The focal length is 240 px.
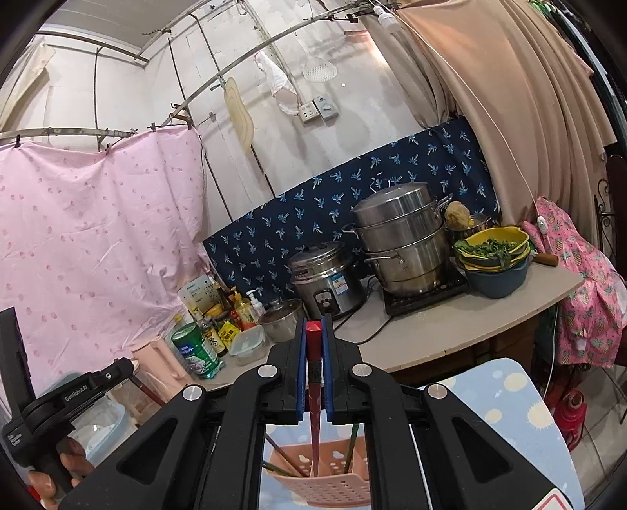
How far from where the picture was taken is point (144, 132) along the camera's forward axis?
848 millimetres

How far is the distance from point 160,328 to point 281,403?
3.359ft

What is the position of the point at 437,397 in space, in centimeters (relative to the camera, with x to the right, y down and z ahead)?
(3.6, 4.0, 5.7)

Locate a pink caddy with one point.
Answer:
(337,484)

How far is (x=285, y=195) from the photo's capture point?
1.06 m

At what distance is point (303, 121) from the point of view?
1.01 m

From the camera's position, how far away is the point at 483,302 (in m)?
0.57

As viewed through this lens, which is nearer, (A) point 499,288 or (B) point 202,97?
(A) point 499,288

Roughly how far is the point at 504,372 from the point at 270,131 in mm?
1321

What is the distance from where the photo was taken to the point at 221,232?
1191mm

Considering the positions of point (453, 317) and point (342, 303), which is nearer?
point (453, 317)

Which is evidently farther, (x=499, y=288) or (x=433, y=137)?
(x=433, y=137)

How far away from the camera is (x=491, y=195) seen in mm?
760

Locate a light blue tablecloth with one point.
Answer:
(505,407)

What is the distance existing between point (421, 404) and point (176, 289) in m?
1.21

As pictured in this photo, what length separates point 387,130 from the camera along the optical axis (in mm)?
992

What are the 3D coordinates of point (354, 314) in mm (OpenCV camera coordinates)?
(145, 189, 878)

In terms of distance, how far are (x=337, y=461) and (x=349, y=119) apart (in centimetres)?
124.3

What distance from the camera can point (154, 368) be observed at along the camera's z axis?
59.1 centimetres
